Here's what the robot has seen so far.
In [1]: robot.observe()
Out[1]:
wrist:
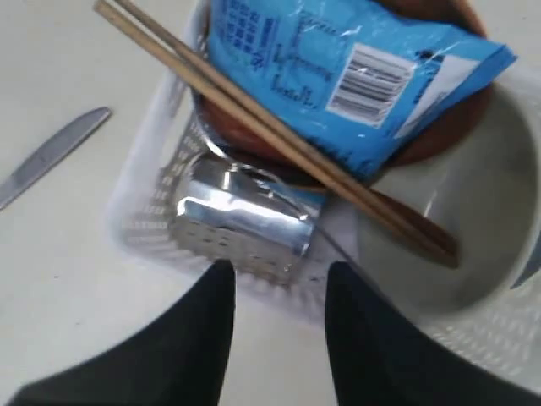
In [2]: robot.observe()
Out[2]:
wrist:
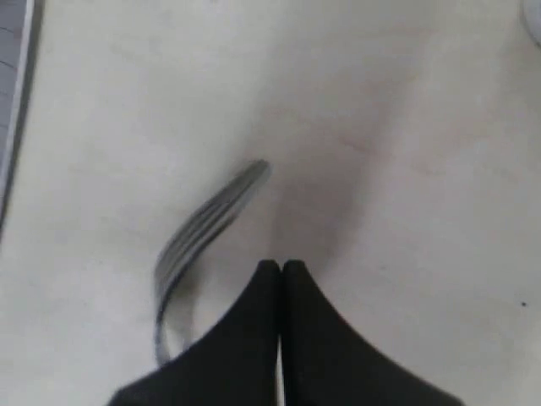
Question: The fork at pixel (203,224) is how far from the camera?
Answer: Around 12.5 centimetres

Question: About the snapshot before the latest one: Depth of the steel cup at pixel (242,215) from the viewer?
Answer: Around 23.9 centimetres

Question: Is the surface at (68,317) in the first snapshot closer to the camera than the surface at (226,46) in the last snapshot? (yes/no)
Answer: No

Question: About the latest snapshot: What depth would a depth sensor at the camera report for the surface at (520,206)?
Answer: Around 13.4 centimetres

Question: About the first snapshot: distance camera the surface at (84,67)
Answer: Around 30.1 centimetres

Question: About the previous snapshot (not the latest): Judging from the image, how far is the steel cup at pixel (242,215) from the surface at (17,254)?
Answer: Around 16.2 centimetres

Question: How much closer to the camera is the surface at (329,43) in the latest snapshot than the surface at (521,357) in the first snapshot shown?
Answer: 14.9 centimetres

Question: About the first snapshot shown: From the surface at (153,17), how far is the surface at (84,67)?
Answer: Around 6.1 centimetres

